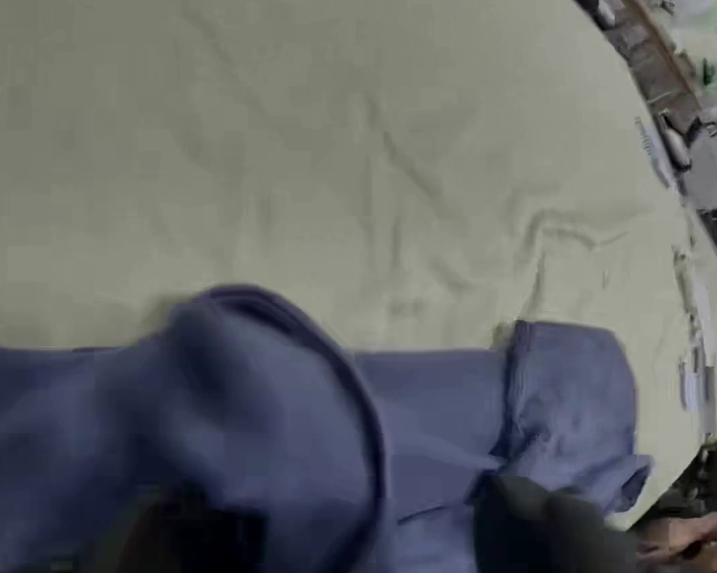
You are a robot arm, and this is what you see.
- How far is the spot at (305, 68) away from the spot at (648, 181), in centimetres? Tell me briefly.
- Straight-line distance, the spot at (305, 68) to the spot at (648, 181): 72.1 cm.
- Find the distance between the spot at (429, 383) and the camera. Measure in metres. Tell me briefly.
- From the lens, the spot at (429, 383) is about 0.194 m away.
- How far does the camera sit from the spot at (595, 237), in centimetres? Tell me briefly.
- The spot at (595, 237) appears at a camera distance of 36.3 cm.
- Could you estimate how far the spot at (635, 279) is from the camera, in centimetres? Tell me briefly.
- Measured from the camera, the spot at (635, 279) is 41.7 cm away.
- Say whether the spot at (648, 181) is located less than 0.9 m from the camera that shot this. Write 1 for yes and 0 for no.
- 1
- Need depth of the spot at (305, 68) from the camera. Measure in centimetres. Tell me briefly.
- Relative to the camera, the spot at (305, 68) sits at a depth of 21.0 cm.
